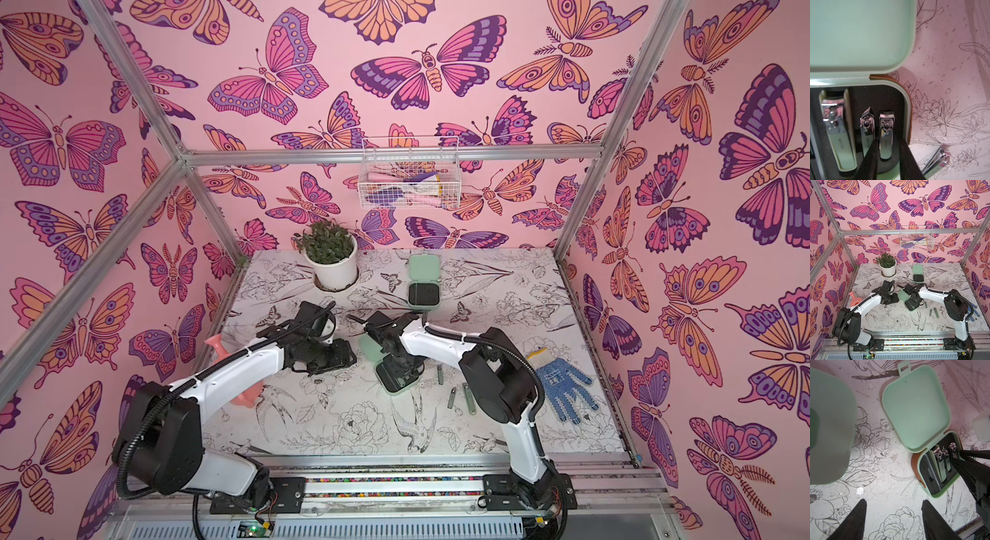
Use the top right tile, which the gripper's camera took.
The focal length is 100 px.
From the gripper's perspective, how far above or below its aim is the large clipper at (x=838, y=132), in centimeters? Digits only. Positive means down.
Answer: -2.6
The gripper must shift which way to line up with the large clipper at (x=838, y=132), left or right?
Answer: left
